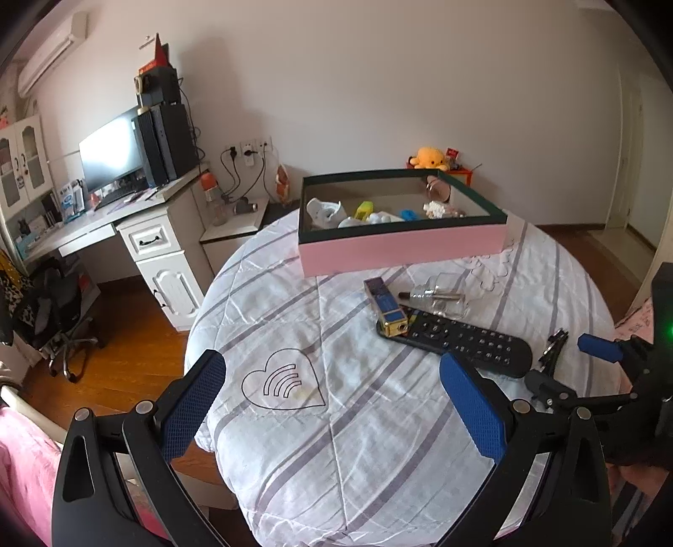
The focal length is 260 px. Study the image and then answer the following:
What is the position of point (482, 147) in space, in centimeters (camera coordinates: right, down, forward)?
(95.6, -80.7, 127.1)

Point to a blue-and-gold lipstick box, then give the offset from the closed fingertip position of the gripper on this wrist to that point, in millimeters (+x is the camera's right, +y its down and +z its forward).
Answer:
(385, 306), offset (50, -8, 96)

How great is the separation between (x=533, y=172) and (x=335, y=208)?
75.63 inches

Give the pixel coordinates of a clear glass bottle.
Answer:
(442,296)

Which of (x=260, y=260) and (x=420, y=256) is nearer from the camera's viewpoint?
(x=420, y=256)

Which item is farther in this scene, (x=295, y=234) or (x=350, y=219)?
(x=295, y=234)

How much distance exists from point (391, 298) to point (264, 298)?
13.8 cm

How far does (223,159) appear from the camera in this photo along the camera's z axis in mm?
1217

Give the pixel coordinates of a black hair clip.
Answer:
(552, 349)

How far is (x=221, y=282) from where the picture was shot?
31.8cm

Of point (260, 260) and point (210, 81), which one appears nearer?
point (260, 260)

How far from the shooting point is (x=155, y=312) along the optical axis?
1356 mm

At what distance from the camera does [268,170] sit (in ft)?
4.25

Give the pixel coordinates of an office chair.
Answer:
[55, 319]

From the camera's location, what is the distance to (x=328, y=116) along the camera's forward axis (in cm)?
115.5

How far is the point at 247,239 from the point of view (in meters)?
1.11

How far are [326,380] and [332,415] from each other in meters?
0.03

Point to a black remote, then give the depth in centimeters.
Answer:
(462,341), 19.7 centimeters

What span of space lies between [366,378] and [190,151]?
134.0cm

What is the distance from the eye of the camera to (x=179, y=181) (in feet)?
3.00

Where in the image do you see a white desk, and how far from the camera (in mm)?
(125, 227), 822 mm

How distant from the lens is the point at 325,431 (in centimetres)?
16.1

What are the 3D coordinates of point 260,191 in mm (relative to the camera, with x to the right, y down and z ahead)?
(-389, -473, 1359)
